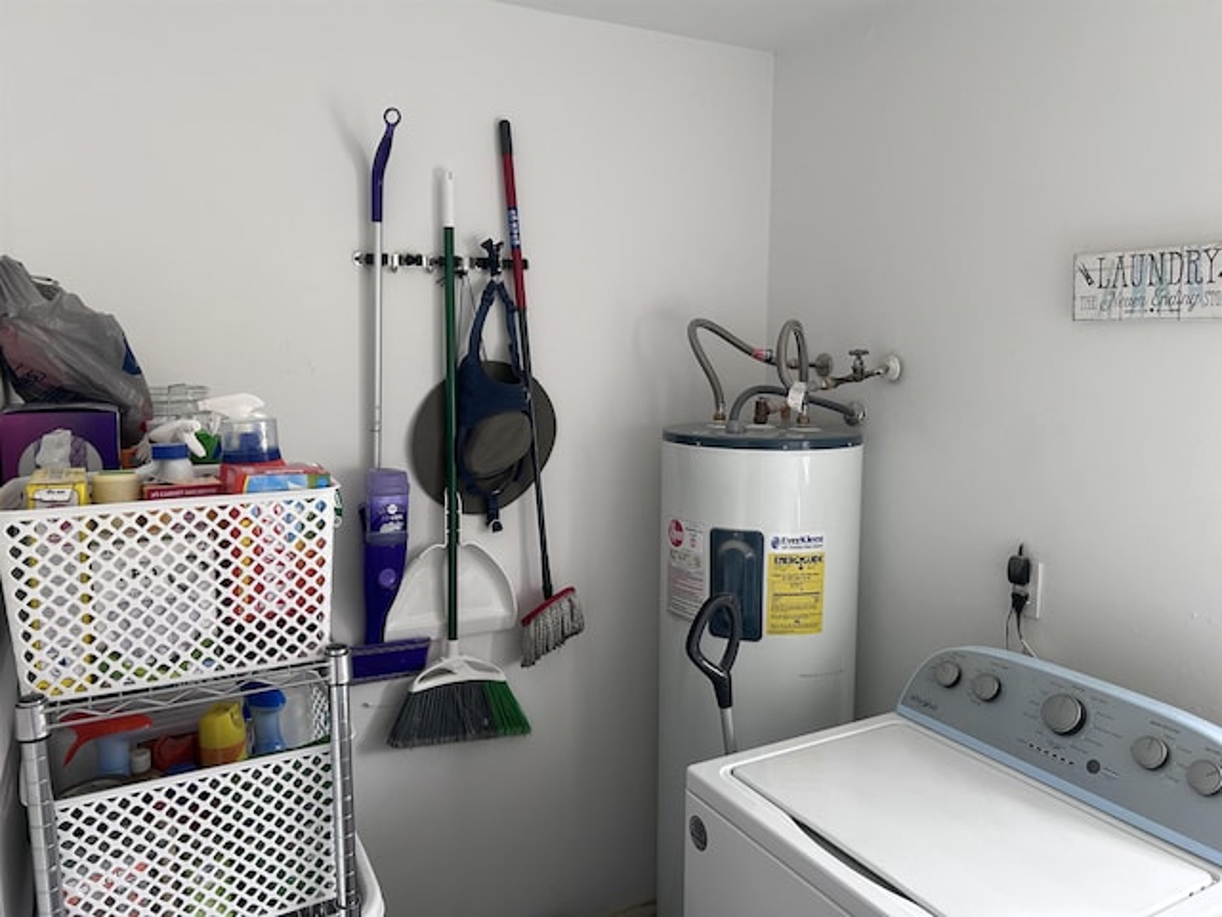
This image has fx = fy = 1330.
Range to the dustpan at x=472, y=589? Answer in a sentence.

I'd estimate 3.03 meters.

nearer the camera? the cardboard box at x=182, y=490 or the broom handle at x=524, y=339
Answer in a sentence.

The cardboard box is nearer.

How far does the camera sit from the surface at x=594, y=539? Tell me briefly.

Close to 3.19 meters.

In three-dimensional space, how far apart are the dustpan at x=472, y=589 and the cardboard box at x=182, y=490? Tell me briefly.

Close to 1.00 meters.

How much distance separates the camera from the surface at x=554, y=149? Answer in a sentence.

I'd estimate 3.04 meters.

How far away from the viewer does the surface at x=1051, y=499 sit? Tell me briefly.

Estimated at 2.63 meters.

